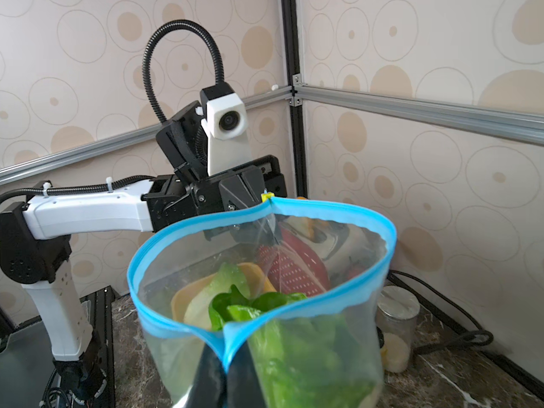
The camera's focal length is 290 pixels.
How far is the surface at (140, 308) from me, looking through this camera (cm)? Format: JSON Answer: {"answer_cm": 10.7}
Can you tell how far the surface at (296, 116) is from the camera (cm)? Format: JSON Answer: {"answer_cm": 95.0}
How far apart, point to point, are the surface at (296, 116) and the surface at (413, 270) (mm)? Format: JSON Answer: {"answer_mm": 526}
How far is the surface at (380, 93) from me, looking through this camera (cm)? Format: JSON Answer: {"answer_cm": 68.1}
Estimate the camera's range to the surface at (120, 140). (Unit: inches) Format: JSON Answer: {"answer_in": 27.2}
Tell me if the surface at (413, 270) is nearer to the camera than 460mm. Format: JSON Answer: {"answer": false}
